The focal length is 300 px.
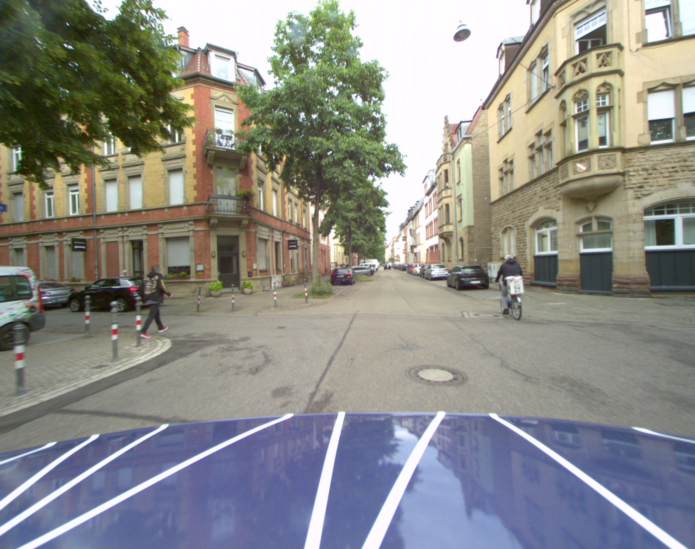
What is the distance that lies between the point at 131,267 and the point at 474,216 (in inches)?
1005

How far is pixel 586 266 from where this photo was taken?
12.0 m

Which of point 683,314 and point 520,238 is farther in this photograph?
point 520,238

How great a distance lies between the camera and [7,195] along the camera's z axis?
776 inches

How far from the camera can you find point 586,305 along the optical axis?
10459mm

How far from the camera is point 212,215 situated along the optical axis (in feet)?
51.3

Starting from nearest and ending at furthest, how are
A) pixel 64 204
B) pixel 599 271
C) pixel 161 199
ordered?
pixel 599 271
pixel 161 199
pixel 64 204

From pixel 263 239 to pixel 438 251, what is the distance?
89.0 feet

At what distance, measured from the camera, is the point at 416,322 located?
8390 millimetres

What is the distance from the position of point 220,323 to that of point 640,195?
1516 centimetres

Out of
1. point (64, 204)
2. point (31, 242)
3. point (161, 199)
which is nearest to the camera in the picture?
point (161, 199)

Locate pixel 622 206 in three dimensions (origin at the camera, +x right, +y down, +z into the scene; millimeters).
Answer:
(9962, -2464, 10857)

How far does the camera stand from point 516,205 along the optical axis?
1647 centimetres

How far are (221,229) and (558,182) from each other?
1630 centimetres

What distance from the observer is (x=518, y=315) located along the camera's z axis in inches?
309

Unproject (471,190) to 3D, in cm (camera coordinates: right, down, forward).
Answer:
(1064, -721, 2541)

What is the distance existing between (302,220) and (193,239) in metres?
13.2

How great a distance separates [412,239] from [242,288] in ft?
188

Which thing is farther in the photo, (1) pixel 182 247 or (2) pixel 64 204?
(2) pixel 64 204

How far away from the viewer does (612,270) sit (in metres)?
11.4

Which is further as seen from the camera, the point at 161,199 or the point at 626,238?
the point at 161,199

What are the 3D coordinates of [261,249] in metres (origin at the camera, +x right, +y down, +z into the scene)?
(-5.58, -1.61, 18.88)

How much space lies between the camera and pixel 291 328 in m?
8.21
